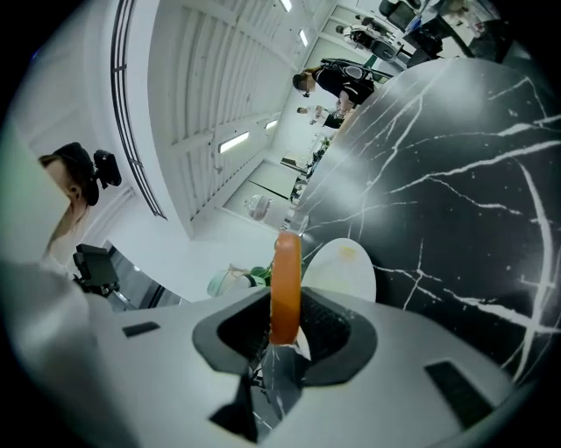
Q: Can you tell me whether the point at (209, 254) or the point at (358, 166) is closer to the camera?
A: the point at (358, 166)
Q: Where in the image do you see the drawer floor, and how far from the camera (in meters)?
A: no drawer floor visible
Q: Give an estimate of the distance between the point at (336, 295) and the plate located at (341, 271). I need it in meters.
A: 0.075 meters
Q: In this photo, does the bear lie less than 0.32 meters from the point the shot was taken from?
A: not visible
